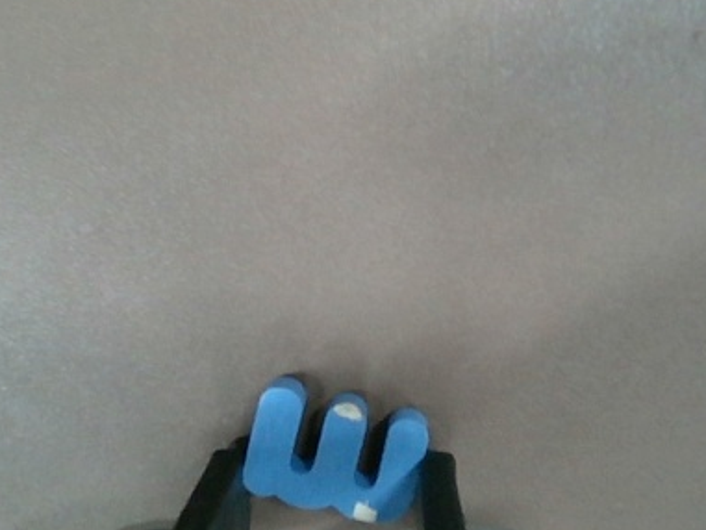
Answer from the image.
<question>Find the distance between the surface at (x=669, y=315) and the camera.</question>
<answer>approx. 15.2 cm</answer>
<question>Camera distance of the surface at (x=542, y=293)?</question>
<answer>approx. 15.3 cm</answer>
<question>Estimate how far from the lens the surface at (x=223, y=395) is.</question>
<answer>approx. 15.9 cm</answer>
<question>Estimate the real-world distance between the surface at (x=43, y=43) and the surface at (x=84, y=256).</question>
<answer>approx. 4.6 cm</answer>
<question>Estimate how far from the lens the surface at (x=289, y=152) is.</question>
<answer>approx. 15.3 cm</answer>
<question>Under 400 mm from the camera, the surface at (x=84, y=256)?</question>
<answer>yes</answer>
